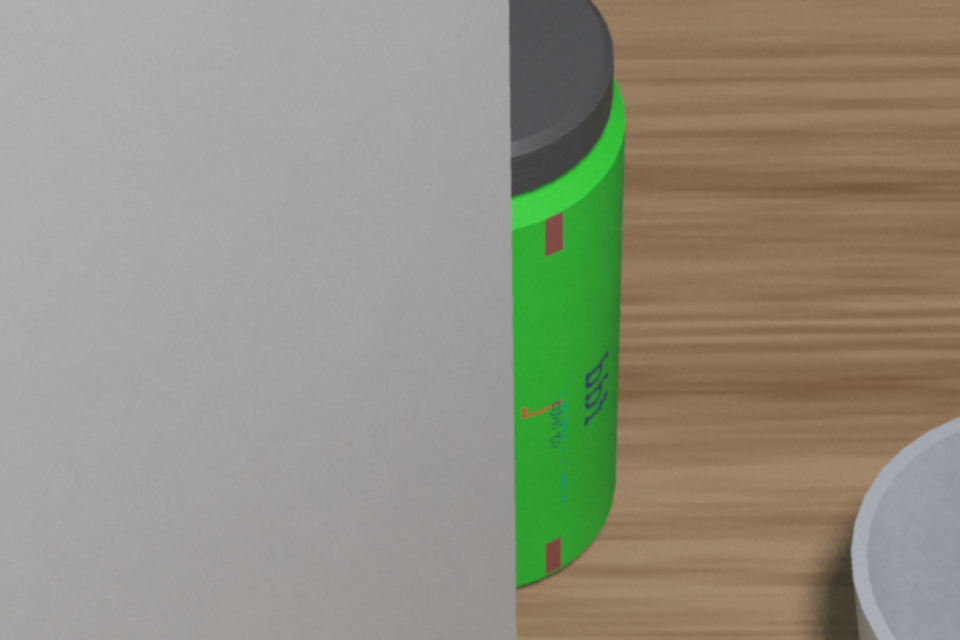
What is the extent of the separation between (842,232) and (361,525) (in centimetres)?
23.6

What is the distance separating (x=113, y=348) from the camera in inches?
20.01

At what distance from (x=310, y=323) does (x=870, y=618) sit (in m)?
0.14

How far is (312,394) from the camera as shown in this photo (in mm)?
570

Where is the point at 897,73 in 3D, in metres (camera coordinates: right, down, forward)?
(0.109, -0.064, 0.846)

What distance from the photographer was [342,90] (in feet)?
1.73

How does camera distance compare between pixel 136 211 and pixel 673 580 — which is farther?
pixel 673 580

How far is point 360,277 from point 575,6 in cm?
11.5

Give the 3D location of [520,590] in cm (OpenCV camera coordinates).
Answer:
(0.9, 6.2, 74.1)

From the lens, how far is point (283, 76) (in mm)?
509

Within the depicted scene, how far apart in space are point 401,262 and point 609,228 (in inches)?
4.09

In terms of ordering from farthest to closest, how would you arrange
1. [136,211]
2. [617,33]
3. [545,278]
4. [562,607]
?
[617,33] → [562,607] → [545,278] → [136,211]

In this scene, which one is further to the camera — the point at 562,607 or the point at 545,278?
the point at 562,607

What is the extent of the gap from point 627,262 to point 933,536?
159mm

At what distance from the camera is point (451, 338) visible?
60.3cm

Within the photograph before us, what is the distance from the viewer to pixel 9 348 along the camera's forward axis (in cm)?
48.4

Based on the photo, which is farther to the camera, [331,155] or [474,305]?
[474,305]

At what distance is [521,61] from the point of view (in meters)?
0.65

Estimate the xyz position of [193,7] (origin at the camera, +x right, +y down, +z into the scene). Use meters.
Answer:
(-0.042, -0.046, 0.479)

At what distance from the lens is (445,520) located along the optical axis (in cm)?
64.1

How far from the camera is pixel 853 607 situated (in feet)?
2.42

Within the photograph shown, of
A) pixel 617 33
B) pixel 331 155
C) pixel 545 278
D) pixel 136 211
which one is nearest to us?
pixel 136 211

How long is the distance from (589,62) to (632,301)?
16.0 cm
